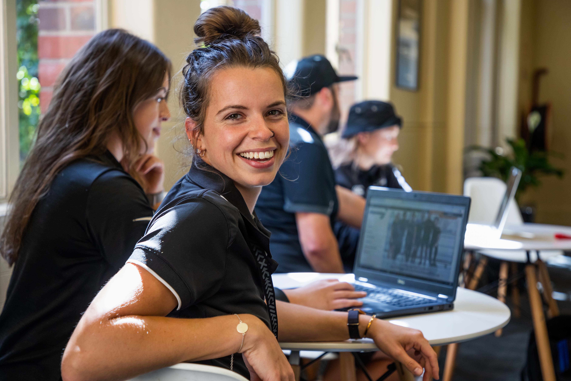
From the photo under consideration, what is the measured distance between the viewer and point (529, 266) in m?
2.52

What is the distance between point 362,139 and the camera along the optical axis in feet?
9.89

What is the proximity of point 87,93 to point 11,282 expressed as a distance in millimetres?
520

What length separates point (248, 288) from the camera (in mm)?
925

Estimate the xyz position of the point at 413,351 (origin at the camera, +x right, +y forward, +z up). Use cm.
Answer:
(27, 111, -33)

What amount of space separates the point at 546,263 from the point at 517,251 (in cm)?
222

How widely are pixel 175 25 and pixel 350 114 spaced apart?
125cm

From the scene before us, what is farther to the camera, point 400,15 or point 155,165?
point 400,15

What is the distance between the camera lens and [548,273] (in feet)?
16.5

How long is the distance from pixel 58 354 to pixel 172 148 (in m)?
1.02

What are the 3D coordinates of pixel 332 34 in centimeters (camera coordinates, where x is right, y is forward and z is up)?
(35, 401, 118)

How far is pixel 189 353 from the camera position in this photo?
795mm

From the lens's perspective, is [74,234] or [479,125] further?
[479,125]

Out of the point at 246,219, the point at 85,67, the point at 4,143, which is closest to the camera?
the point at 246,219

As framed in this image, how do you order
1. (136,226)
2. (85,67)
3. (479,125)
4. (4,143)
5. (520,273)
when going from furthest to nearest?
(479,125), (520,273), (4,143), (85,67), (136,226)

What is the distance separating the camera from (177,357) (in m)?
0.78

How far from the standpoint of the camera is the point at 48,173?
1314mm

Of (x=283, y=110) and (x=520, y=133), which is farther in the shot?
(x=520, y=133)

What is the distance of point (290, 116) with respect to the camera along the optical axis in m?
1.69

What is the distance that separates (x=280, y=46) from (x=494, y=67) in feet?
15.1

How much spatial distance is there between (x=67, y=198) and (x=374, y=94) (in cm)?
352

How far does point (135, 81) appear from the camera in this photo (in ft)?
4.80

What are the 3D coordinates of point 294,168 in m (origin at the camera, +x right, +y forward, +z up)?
(0.03, 1.93, 0.08)
